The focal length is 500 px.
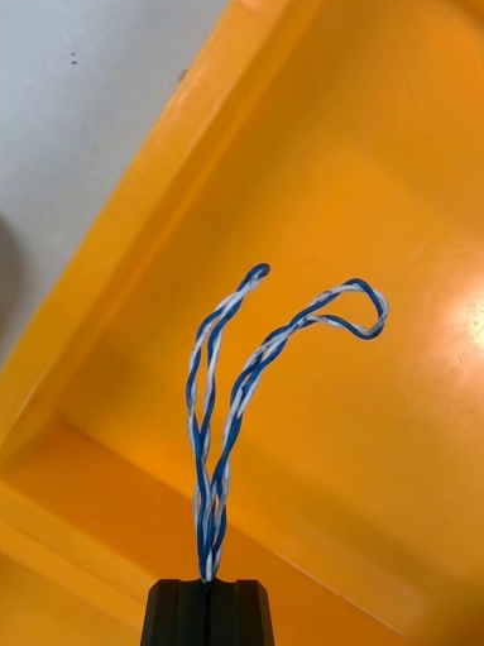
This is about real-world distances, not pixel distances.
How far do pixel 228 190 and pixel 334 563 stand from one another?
21.2 centimetres

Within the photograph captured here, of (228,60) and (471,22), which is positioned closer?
(228,60)

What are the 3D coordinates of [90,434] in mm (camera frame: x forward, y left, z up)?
(262, 82, -60)

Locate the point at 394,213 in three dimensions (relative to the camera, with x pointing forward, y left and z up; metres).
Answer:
(0.241, -0.071, 0.051)

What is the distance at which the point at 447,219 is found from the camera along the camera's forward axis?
0.795 ft

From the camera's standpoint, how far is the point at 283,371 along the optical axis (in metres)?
0.26

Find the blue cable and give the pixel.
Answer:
[235, 386]

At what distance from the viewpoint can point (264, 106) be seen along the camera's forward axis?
23.1 centimetres

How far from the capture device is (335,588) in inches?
11.17

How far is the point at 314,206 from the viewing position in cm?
24.0

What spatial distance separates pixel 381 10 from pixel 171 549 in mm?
260

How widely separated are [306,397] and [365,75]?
6.01 inches

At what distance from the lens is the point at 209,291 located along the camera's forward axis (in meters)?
0.25

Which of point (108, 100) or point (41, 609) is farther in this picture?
point (41, 609)

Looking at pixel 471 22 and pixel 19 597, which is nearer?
pixel 471 22

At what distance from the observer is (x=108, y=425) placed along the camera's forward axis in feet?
0.86

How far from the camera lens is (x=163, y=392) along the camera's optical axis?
258 millimetres

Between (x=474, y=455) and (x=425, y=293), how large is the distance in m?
0.09
